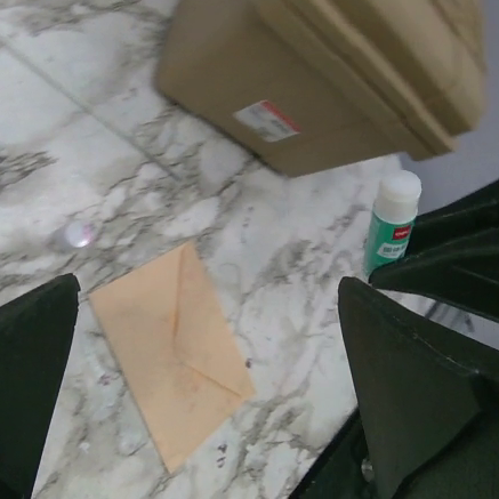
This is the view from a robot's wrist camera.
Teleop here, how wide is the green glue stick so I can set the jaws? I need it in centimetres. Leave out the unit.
1.8
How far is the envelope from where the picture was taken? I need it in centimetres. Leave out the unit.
37.6
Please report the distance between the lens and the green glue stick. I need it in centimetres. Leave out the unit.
18.5
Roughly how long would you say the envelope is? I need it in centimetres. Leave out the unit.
15.9
